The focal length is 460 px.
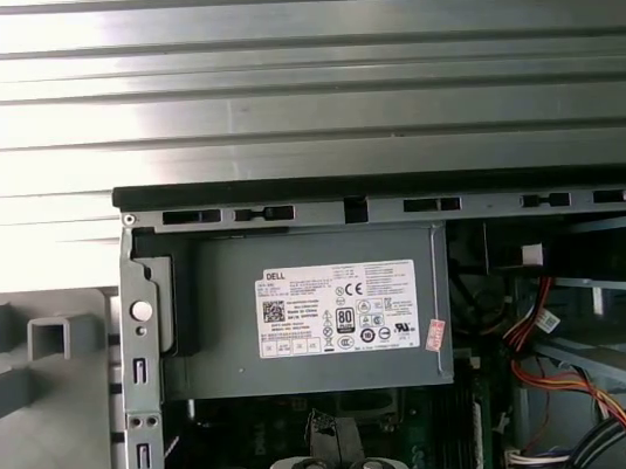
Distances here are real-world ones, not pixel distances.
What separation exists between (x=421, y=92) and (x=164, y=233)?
0.889 feet

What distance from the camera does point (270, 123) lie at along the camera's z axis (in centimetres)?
39.0

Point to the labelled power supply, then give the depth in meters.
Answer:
(320, 312), 0.223 meters

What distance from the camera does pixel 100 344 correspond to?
366 mm

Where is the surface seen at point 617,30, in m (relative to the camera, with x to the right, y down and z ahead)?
(0.264, -0.176, 0.408)

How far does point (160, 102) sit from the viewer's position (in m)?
0.388

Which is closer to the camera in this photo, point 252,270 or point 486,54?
point 252,270

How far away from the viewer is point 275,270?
224 millimetres

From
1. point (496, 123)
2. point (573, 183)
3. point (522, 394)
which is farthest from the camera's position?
point (496, 123)

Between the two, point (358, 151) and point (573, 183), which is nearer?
point (573, 183)

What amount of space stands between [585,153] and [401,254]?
0.876ft

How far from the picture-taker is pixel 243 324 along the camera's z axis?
0.221 m

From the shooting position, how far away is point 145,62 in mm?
390

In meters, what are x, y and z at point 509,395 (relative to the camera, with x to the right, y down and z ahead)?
(0.155, 0.128, 0.360)

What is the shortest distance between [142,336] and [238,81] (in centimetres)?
25.6

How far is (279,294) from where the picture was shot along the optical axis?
8.77 inches

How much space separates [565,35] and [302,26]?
0.227 m

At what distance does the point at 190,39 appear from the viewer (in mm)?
393
